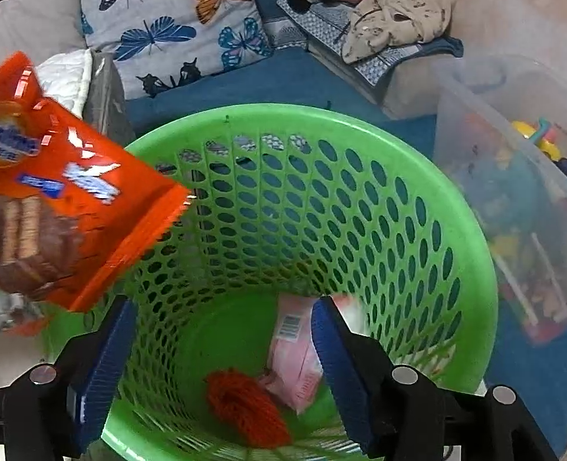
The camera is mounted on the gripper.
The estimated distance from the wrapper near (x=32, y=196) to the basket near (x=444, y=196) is 0.24 m.
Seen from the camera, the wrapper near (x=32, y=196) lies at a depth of 0.11 m.
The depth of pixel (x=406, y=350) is 0.25 m.
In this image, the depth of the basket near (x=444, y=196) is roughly 0.23 m.
